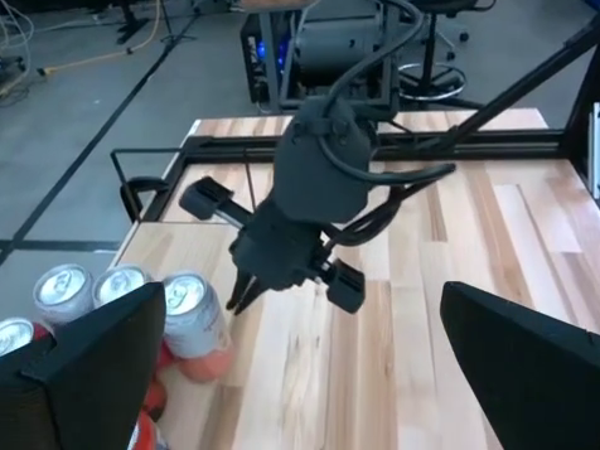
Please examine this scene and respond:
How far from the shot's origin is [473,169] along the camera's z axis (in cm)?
76.4

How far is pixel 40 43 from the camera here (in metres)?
4.025

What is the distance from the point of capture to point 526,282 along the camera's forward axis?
1.882 feet

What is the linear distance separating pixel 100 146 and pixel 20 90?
1498 mm

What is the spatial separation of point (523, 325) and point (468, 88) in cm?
274.8

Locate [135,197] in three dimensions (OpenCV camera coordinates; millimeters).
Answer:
(-301, -51, 724)

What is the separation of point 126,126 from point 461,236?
2.538m

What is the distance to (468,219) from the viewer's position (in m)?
0.669

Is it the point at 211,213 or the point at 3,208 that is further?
the point at 3,208

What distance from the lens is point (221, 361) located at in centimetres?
44.6

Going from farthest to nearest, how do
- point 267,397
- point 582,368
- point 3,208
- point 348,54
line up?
point 3,208, point 267,397, point 348,54, point 582,368

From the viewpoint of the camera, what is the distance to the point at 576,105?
71.9cm

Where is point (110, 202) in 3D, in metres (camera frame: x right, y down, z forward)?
(-0.996, -0.119, 2.063)

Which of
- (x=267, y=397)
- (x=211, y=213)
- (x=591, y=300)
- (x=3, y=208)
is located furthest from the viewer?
(x=3, y=208)

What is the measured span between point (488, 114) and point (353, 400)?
21.35 inches

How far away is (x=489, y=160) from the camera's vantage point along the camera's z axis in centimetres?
77.9

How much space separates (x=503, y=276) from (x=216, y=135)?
2.111 feet

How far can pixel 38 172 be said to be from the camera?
2.338 m

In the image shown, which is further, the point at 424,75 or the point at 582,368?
the point at 424,75

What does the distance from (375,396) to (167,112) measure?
8.760ft

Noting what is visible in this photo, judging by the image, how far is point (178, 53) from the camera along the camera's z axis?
11.581 ft

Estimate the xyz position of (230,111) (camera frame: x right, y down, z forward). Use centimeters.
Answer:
(-46.6, -74.7, 266.8)

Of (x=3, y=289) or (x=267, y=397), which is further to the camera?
(x=3, y=289)
